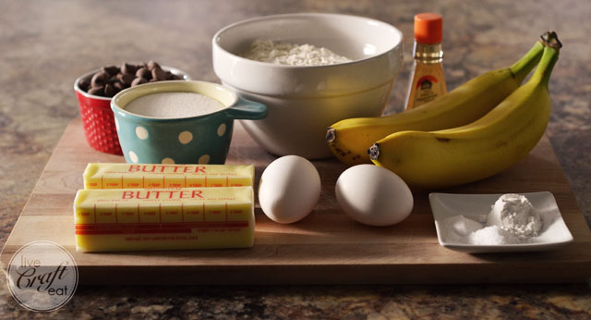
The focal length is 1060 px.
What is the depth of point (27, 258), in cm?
72.1
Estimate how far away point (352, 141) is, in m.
0.81
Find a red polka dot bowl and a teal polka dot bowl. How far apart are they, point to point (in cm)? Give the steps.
Red polka dot bowl: at (102, 116), depth ≈ 86.4 cm
Teal polka dot bowl: at (181, 130), depth ≈ 78.9 cm
Offset across the image ≈ 7.3 cm
Depth offset = 86.4 - 78.9 = 7.5 cm
Total distance = √(offset across the image² + depth offset²) = √(7.3² + 7.5²) = 10.5 cm
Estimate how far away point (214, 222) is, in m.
0.72
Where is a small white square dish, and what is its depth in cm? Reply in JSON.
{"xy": [482, 209], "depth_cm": 76.6}
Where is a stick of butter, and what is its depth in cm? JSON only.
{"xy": [164, 218], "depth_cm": 71.9}
